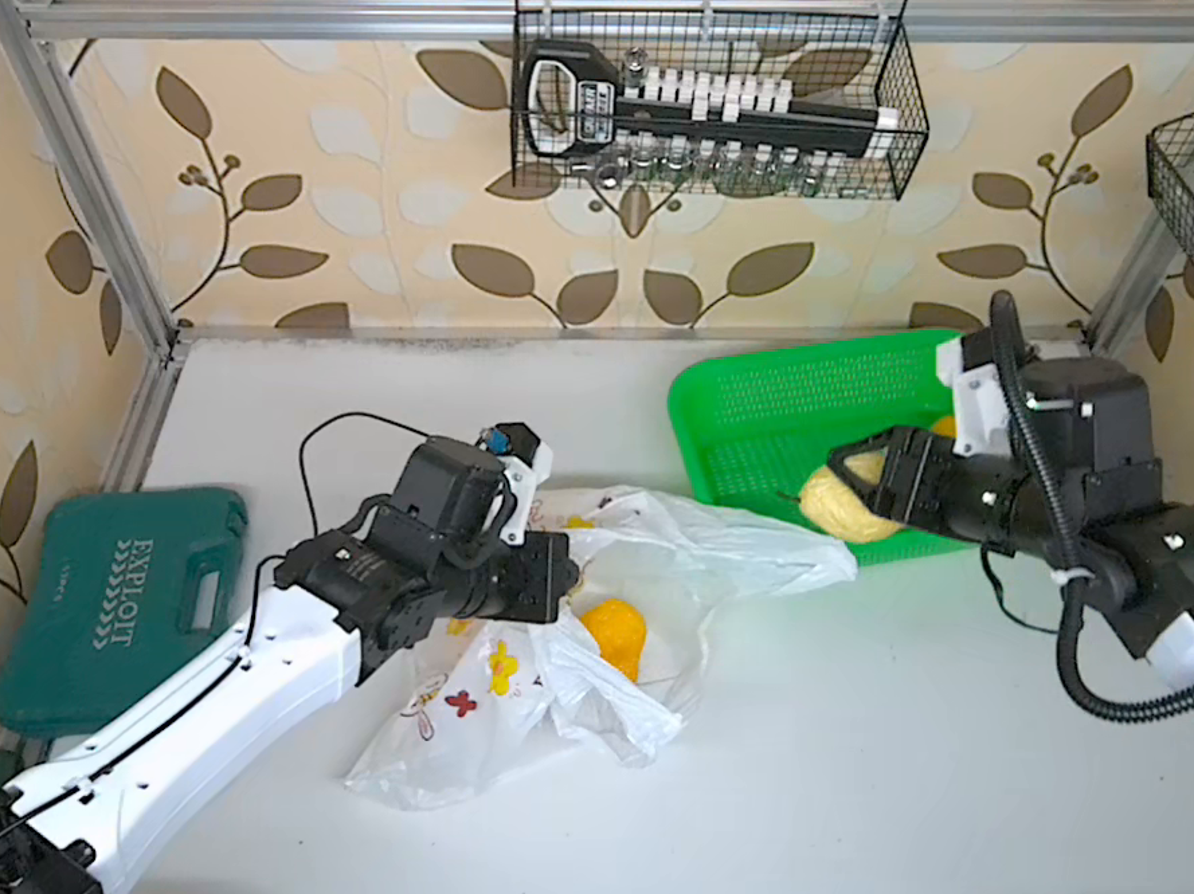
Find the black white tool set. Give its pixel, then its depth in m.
(580, 98), 0.855 m
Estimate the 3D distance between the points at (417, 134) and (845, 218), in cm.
49.7
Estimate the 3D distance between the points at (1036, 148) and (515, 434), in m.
0.706
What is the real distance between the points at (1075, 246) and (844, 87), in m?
0.390
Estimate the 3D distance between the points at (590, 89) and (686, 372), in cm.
34.4
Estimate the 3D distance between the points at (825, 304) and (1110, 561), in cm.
74.6
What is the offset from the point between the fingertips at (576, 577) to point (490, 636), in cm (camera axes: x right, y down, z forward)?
-7.0, 4.6, -1.4
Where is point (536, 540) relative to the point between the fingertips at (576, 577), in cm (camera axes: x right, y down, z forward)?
-3.0, -4.1, -9.5
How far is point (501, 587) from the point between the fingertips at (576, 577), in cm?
12.9
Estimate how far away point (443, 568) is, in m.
0.653
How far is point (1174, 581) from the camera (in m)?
0.510
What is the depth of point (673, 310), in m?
1.253
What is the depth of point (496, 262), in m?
1.193
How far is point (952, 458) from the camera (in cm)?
67.3
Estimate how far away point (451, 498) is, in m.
0.623
